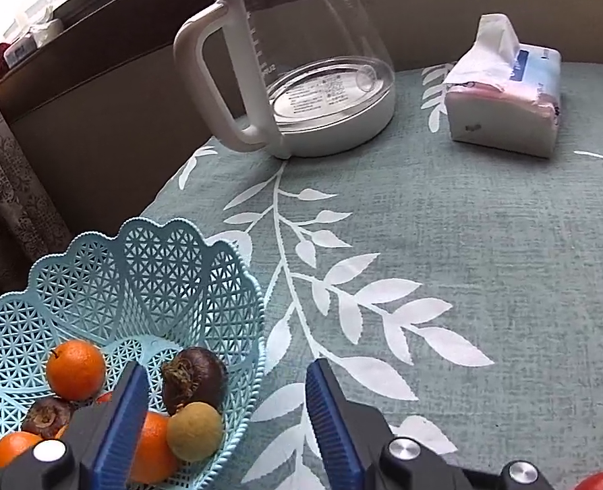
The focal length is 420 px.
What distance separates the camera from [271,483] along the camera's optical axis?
174 millimetres

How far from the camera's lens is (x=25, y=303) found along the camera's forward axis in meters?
0.247

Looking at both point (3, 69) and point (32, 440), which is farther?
point (3, 69)

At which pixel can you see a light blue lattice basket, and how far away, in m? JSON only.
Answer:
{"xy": [123, 271], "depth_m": 0.269}

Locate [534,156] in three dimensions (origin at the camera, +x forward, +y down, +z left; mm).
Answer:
(289, -71, -188)

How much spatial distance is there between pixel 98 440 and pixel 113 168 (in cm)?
84.2

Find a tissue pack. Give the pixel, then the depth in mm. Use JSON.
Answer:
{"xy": [504, 89], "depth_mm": 279}

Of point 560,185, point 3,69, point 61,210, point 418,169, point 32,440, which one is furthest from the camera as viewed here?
point 61,210

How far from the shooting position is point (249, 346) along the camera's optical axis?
0.201 metres

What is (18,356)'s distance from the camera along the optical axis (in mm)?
234

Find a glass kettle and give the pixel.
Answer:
(292,55)

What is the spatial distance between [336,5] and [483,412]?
318mm

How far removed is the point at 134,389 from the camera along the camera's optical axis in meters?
0.096

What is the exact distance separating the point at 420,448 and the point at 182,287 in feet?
0.681

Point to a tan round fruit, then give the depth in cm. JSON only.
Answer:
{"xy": [195, 431], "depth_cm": 16.8}

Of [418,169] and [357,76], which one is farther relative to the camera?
[357,76]

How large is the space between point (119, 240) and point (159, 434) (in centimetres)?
14.4

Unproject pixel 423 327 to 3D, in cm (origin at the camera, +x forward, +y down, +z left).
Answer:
(21.6, 4.4, -6.8)

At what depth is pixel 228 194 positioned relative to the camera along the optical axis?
0.366 metres

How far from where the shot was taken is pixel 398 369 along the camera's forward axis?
20.3 centimetres

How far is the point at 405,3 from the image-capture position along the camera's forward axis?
469mm
